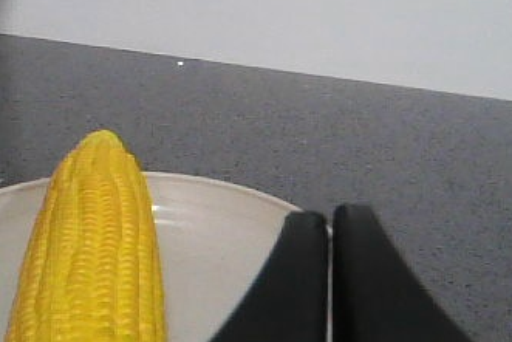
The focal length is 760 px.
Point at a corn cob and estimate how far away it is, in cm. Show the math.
Pixel: (85, 339)
Edge pixels: (17, 290), (163, 307)
Span in pixels = sqrt((163 - 17)**2 + (307 - 290)**2) = 147 px
Actual span ~ 5.2 cm
Distance = focal length * actual span / span in pixels = 760 * 5.2 / 147 = 26.9 cm
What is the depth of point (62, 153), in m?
0.459
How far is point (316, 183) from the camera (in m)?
0.457
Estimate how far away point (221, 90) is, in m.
0.581
